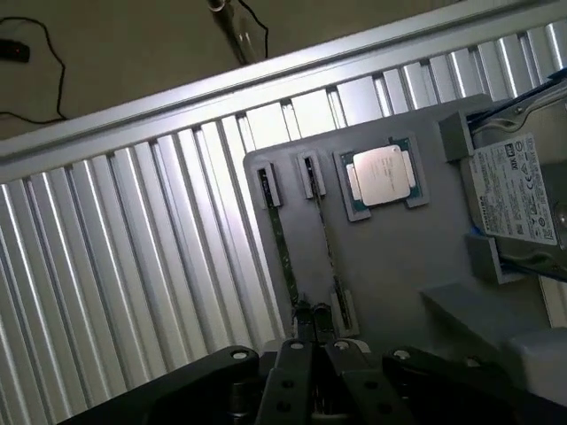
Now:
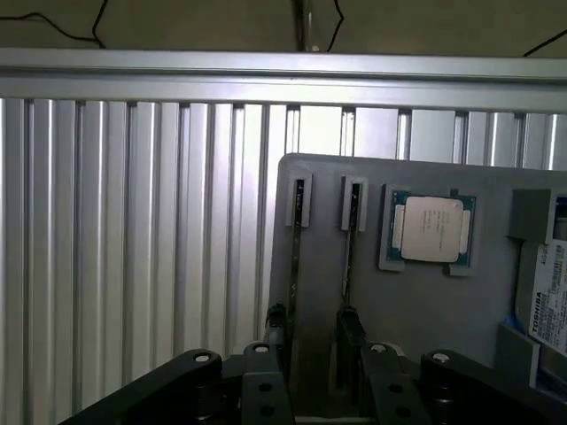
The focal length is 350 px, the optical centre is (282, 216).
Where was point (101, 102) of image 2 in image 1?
[85, 161]
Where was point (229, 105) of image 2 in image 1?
[189, 130]
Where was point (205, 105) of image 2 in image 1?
[170, 136]
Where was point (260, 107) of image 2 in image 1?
[214, 124]
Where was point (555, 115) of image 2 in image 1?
[453, 53]
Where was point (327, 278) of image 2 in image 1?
[311, 244]
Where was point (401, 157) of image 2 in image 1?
[341, 125]
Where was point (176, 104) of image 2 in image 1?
[146, 143]
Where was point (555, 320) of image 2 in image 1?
[496, 212]
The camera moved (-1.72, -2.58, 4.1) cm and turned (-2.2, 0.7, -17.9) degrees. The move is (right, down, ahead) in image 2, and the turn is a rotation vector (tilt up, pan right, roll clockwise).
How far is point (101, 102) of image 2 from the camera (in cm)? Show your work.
Match in image 1: (85, 161)
Lens distortion: small
Without the rotation = (85, 161) rotated by (2.2, -0.7, 17.9) degrees = (106, 87)
Disparity in y = 87 - 102 = -15 px
Pixels from centre = 87 - 216 = -129 px
Depth = (focal length * move down - pixels from centre * move ahead) / disparity = (350 * (-2.58) - (-129) * 4.1) / (-15) = (-903 - (-528.9)) / (-15) = -374.1 / (-15) = 24.9 cm
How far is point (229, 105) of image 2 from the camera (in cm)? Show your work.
Match in image 1: (189, 130)
Lens distortion: small
Without the rotation = (189, 130) rotated by (2.2, -0.7, 17.9) degrees = (217, 90)
Disparity in y = 90 - 105 = -15 px
Pixels from centre = 90 - 216 = -126 px
Depth = (focal length * move down - pixels from centre * move ahead) / disparity = (350 * (-2.58) - (-126) * 4.1) / (-15) = (-903 - (-516.6)) / (-15) = -386.4 / (-15) = 25.8 cm
